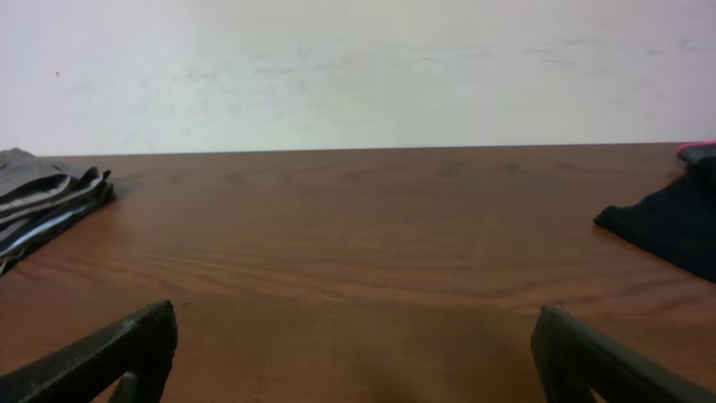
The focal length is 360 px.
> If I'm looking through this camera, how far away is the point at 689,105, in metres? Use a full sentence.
Looking through the camera, the point at 689,105 is about 0.505 metres away.
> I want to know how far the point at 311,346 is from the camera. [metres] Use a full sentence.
The point at 311,346 lies at roughly 0.291 metres from the camera.
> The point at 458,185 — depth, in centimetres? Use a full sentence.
Along the camera's viewing axis, the point at 458,185 is 49.1 centimetres out.
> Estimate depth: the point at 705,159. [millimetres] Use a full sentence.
The point at 705,159 sits 429 millimetres from the camera.
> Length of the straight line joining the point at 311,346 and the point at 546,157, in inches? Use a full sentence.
The 3D distance between the point at 311,346 and the point at 546,157 comes to 17.2 inches.
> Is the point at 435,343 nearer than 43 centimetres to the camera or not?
Yes.
